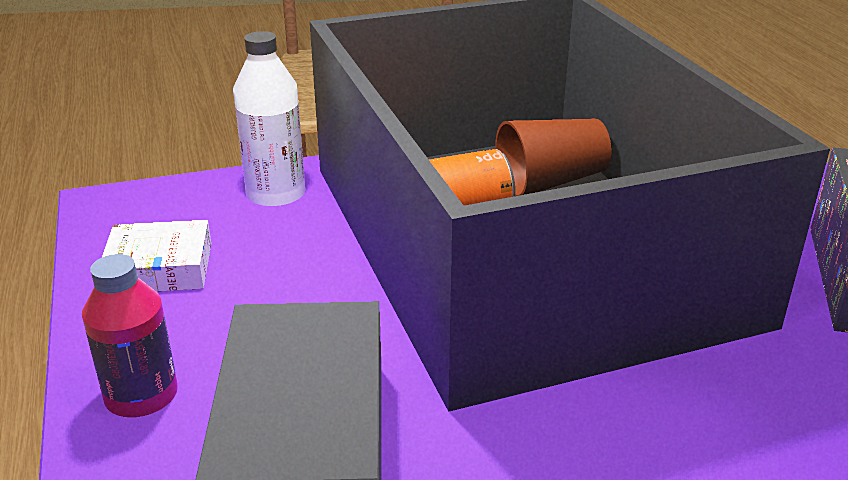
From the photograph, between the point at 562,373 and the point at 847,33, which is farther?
the point at 847,33

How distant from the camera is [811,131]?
9.555ft

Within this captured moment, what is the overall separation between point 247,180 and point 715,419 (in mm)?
512

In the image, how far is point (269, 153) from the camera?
90.9 cm

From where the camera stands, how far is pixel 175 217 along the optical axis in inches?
36.31

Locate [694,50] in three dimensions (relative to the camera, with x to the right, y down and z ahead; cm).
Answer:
(103.5, -72.5, 350.1)

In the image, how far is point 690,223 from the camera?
670mm

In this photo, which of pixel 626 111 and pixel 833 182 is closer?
pixel 833 182

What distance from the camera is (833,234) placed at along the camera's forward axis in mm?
809

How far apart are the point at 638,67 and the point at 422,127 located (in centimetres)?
24.4

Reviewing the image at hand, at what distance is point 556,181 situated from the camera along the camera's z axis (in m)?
0.927

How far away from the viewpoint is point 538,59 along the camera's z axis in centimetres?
100.8

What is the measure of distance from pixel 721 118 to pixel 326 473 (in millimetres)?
456

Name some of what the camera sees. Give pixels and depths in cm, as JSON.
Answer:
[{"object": "bottle", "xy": [268, 125], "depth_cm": 89.2}]

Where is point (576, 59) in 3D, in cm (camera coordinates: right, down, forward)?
(16.7, -19.8, 100.2)

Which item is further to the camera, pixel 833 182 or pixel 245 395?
pixel 833 182

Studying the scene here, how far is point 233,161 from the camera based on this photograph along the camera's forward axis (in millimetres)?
2743

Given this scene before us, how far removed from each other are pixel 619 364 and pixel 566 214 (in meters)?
0.163
